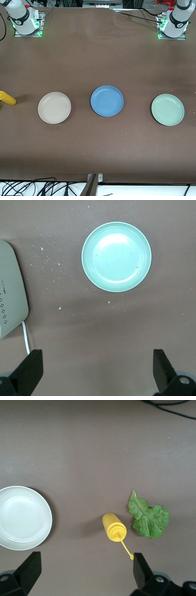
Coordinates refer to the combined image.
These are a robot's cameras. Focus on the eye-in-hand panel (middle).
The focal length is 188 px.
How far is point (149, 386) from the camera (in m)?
0.626
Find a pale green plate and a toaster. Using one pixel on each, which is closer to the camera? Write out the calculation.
Pale green plate: at (117, 256), depth ≈ 55.0 cm
Toaster: at (3, 285), depth ≈ 43.4 cm
Comparison: 43.4 < 55.0
Closer to the camera: toaster
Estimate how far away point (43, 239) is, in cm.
54.1
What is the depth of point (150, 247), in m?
0.529
